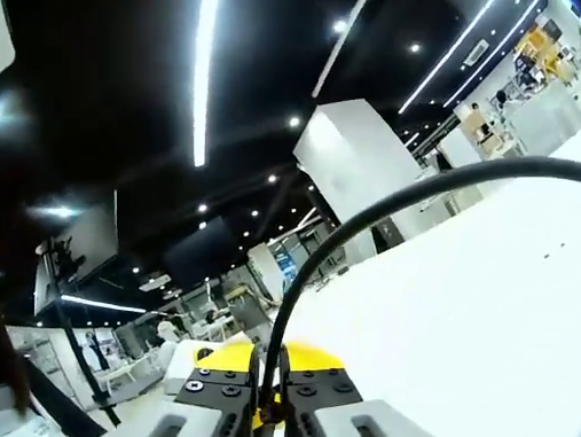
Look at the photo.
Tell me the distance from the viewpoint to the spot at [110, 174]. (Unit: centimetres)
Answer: 242.0 cm
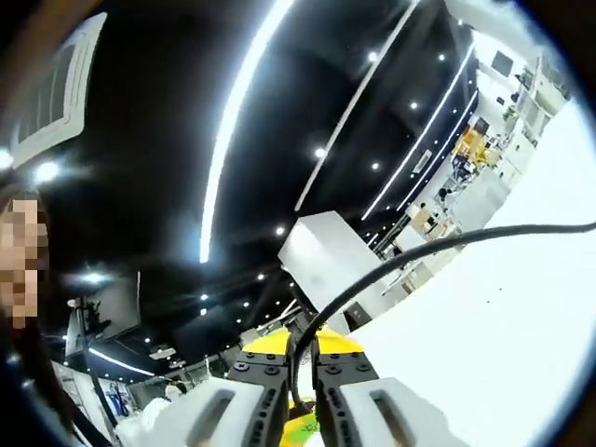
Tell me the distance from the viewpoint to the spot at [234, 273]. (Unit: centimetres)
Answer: 406.0 cm
